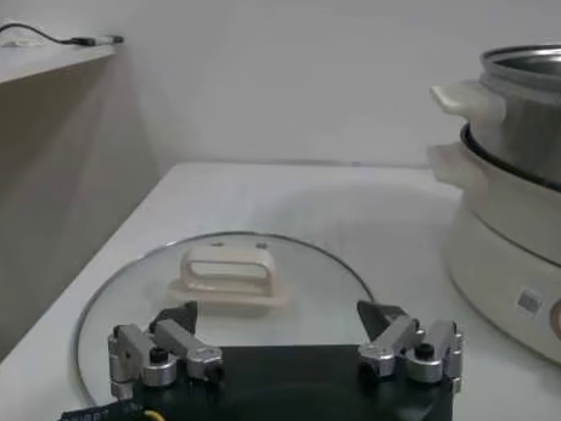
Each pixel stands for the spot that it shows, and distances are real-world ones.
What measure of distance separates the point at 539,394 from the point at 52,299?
1.017 m

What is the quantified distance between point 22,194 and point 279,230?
642mm

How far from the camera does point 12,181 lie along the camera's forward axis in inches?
32.63

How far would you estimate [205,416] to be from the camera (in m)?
0.126

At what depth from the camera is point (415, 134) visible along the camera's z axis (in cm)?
70.8

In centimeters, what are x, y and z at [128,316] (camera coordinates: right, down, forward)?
(-15.0, 10.5, 38.4)

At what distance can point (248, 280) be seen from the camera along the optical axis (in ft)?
1.205

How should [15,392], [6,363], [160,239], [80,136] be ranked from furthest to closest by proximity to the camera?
[80,136]
[160,239]
[6,363]
[15,392]

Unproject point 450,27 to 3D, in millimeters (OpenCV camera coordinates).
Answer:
(259, -279, 632)

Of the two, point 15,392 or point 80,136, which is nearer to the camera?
point 15,392

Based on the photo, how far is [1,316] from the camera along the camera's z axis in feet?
3.349

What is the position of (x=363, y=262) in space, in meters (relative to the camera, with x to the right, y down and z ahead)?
(0.095, 0.060, 0.473)

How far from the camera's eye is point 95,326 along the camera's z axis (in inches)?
14.59

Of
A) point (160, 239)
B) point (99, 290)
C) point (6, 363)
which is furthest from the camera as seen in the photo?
point (160, 239)

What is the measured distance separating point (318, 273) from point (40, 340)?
0.285 m

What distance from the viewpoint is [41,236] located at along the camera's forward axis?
886 millimetres

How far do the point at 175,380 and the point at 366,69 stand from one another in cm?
62.7

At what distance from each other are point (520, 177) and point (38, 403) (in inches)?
16.21

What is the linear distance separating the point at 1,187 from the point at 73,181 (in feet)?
0.591

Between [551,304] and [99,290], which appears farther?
[99,290]

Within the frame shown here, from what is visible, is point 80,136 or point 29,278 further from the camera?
point 29,278

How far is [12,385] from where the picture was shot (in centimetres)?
31.4

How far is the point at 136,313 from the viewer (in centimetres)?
38.9
